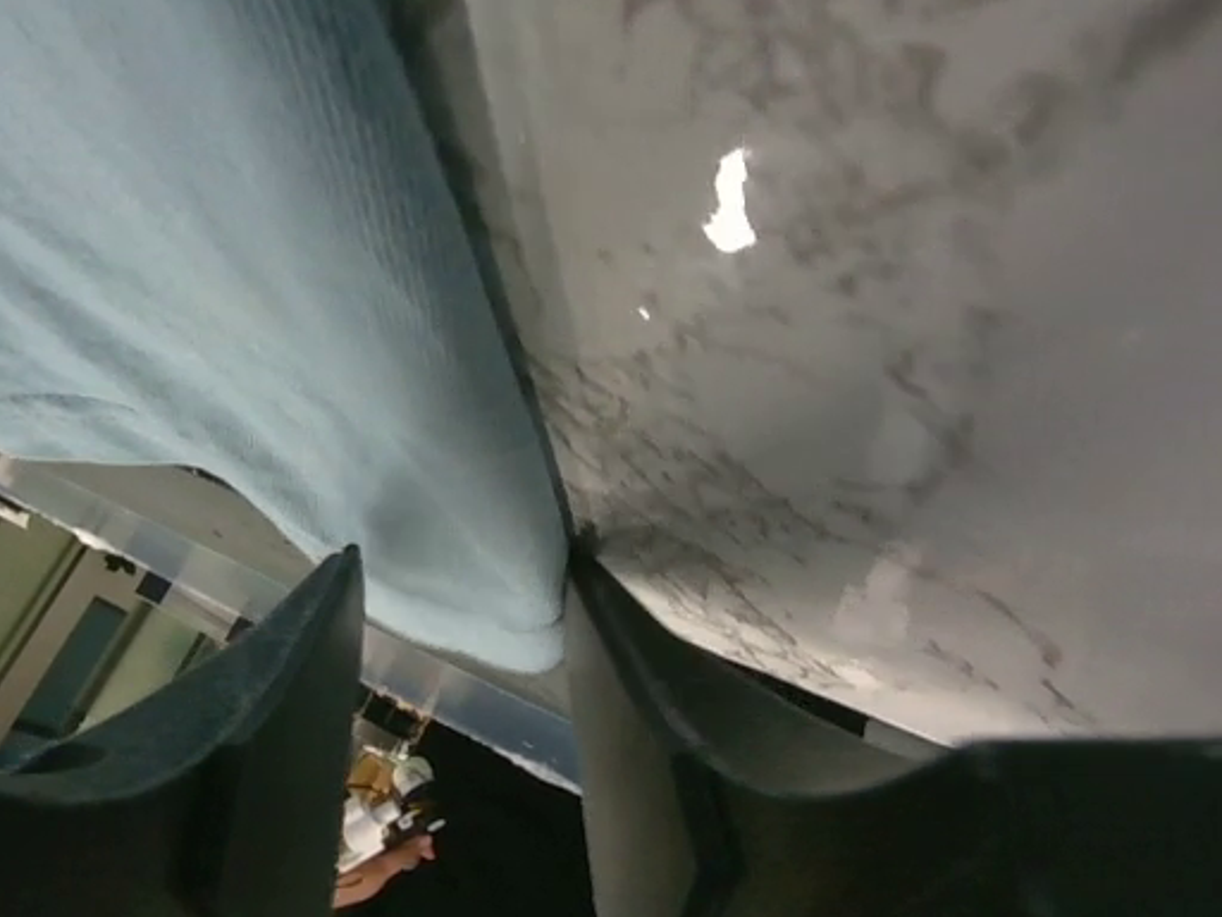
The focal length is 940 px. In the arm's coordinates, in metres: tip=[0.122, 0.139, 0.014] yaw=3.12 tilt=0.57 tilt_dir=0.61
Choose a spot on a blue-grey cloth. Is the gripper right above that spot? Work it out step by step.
Blue-grey cloth: at (77, 175)
Where the gripper would land: (461, 572)
Offset right in the picture ~ -0.045 m
Offset up in the picture ~ 0.070 m
Picture right, in the arm's axes = (cos(yaw), sin(yaw)) = (cos(3.12), sin(3.12)) = (-1.000, 0.022)
Picture up, in the arm's axes = (-sin(yaw), cos(yaw)) = (-0.022, -1.000)
Move = offset right * picture right + offset up * picture up = -0.045 * (-1.000, 0.022) + 0.070 * (-0.022, -1.000) = (0.043, -0.071) m
Target = tip + move = (0.122, 0.139) + (0.043, -0.071) = (0.165, 0.068) m
Distance to move = sqrt(0.043**2 + (-0.071)**2) = 0.083 m
Lined up (within 0.02 m)? 0.083 >= 0.02, so no
